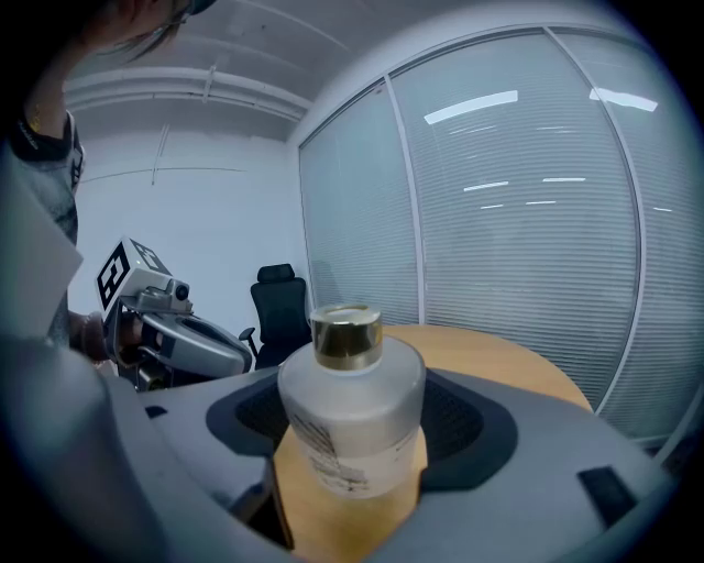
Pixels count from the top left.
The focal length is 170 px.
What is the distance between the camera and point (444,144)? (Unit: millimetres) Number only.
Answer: 616
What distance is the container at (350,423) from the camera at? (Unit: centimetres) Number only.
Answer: 4.8
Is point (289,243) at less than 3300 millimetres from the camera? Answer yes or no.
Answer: yes
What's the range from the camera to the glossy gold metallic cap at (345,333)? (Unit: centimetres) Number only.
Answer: 5.9
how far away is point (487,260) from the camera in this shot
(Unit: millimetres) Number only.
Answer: 620
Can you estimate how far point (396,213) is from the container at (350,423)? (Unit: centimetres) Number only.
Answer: 98.0
